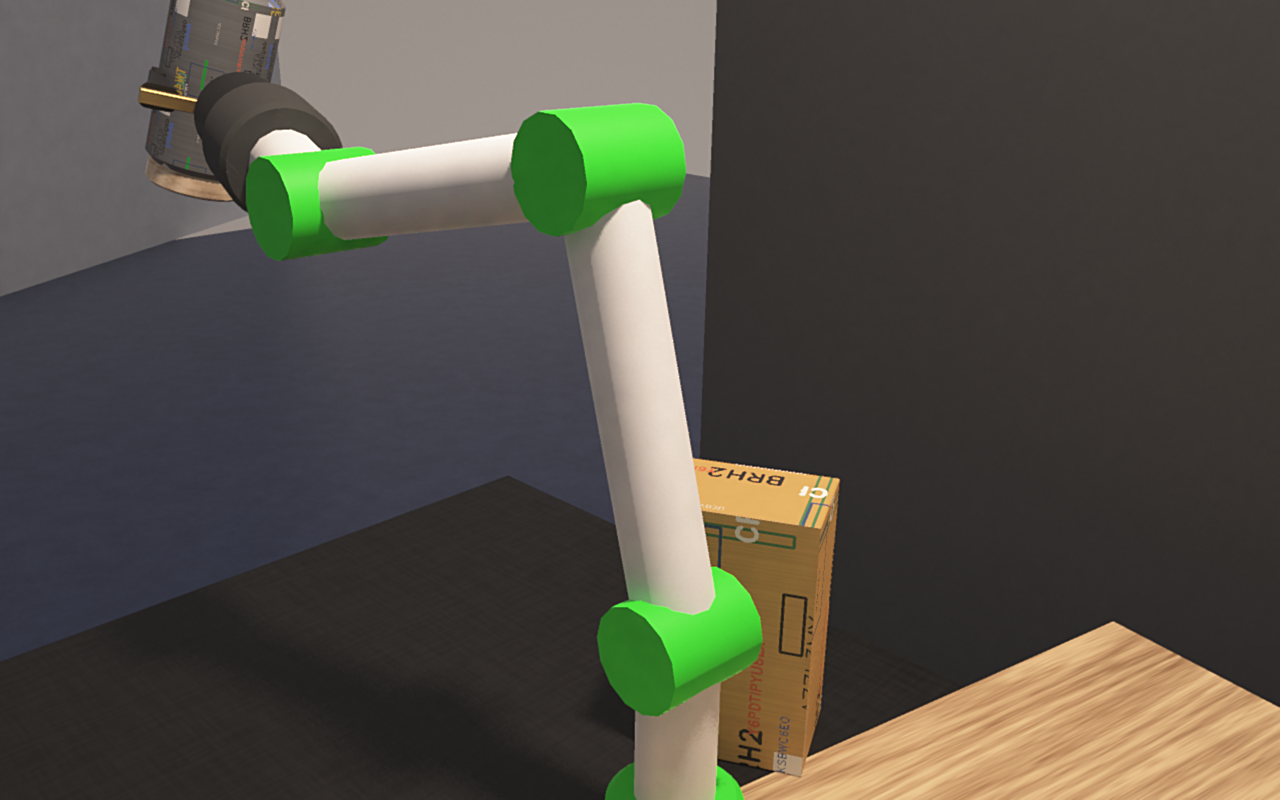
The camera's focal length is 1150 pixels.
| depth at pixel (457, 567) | 0.870 meters |
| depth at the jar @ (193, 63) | 0.764 meters |
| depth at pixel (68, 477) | 2.516 meters |
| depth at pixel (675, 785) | 0.555 meters |
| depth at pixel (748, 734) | 0.649 meters |
